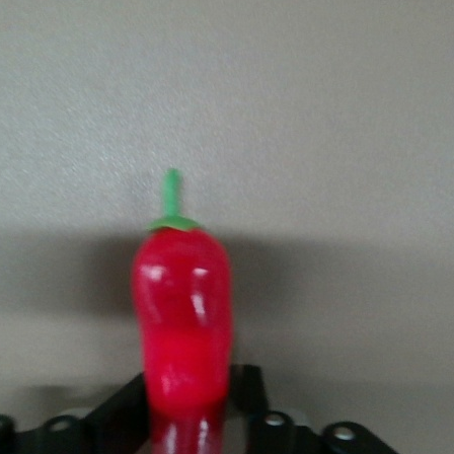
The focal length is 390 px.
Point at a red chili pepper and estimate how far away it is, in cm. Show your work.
Pixel: (180, 269)
Opposite edges: (140, 325), (231, 321)
Span in pixels = √((231 - 140)² + (325 - 321)²) = 91 px
Real span ≈ 3.1 cm
Distance = focal length · real span / span in pixels = 390 · 3.1 / 91 = 13.3 cm
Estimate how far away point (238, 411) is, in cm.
15.2
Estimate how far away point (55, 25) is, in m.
0.134
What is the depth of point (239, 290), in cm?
15.1
